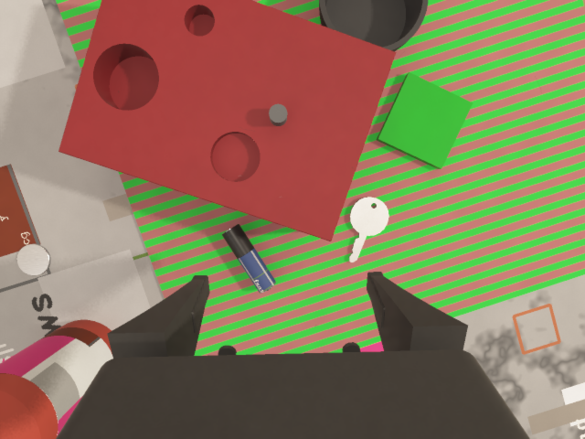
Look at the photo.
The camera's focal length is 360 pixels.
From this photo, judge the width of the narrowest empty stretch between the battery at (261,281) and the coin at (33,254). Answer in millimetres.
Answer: 127 millimeters.
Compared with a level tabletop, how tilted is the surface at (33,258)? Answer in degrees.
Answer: 0°.
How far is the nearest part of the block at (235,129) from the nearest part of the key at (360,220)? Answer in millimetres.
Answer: 16 millimeters.
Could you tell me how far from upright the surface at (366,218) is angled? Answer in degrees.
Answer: 90°.
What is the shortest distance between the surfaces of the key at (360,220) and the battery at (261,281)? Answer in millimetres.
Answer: 55 millimeters.
